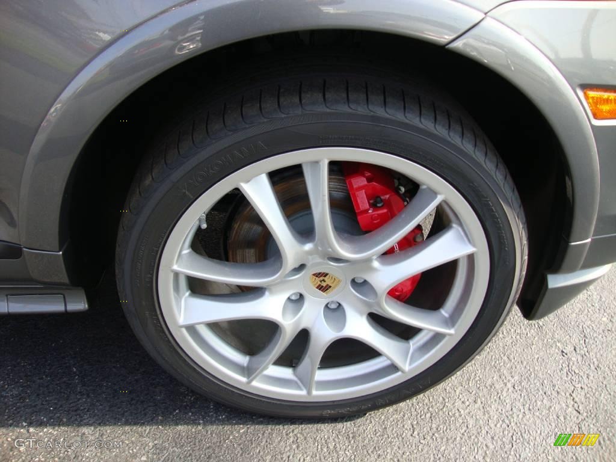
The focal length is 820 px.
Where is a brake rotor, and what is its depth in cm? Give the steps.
Pixel: (295, 210)
Edge pixels: (227, 241), (348, 190)
Span in the image = sqrt((348 - 227)^2 + (241 - 190)^2) = 131 px
Real span ≈ 24.7 cm
Depth = focal length * real span / span in the image = 820 * 24.7 / 131 = 154.6 cm
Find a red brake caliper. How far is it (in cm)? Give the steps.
Pixel: (381, 211)
Edge pixels: (360, 163), (414, 289)
Span in the image = sqrt((414 - 360)^2 + (289 - 163)^2) = 137 px
Real span ≈ 24.7 cm
Depth = focal length * real span / span in the image = 820 * 24.7 / 137 = 147.8 cm
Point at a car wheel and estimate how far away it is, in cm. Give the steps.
Pixel: (307, 252)
Edge pixels: (116, 271), (522, 215)
Span in the image = sqrt((522 - 116)^2 + (271 - 215)^2) = 410 px
Real span ≈ 72.8 cm
Depth = focal length * real span / span in the image = 820 * 72.8 / 410 = 145.6 cm
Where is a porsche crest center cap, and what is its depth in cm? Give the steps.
Pixel: (324, 283)
Edge pixels: (304, 286), (343, 281)
Span in the image = sqrt((343 - 304)^2 + (286 - 281)^2) = 39 px
Real span ≈ 7.2 cm
Depth = focal length * real span / span in the image = 820 * 7.2 / 39 = 151.4 cm
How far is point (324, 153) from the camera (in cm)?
132.2
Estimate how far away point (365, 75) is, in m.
1.330
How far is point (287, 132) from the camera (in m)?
1.297
